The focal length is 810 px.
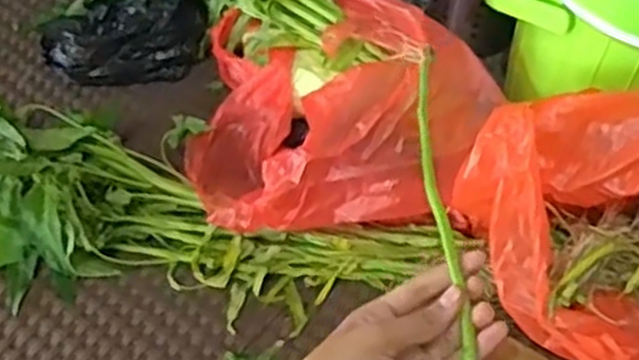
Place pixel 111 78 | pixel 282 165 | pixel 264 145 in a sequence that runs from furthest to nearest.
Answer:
pixel 111 78
pixel 264 145
pixel 282 165

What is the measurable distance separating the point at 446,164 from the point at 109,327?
0.308 metres

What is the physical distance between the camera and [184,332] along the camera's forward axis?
67.4 centimetres

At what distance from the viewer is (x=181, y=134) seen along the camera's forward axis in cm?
75.1

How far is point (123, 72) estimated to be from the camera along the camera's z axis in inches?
32.54

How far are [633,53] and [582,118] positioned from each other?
0.216 ft

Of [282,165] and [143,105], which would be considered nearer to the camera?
[282,165]

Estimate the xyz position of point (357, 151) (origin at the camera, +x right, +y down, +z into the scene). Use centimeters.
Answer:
(3.1, -2.3, 64.7)

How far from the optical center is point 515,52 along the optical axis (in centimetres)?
73.2

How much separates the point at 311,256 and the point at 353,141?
119mm

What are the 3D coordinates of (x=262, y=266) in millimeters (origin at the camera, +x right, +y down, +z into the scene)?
(-49, 74, 698)

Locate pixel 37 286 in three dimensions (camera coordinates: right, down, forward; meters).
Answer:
(-0.239, 0.090, 0.694)

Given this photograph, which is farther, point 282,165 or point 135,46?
point 135,46

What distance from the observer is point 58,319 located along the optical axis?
0.679 metres

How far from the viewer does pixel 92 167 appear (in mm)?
717

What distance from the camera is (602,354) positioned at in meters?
0.603

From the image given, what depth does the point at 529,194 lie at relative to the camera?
604 millimetres

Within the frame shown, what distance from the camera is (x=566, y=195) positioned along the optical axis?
0.615 metres

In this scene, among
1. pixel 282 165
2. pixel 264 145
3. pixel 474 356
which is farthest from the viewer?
pixel 264 145

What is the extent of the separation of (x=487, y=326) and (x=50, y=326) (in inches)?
15.68

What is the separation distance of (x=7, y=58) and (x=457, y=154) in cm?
49.2

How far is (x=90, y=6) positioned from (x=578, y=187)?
1.794 feet

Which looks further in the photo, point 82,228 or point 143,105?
point 143,105
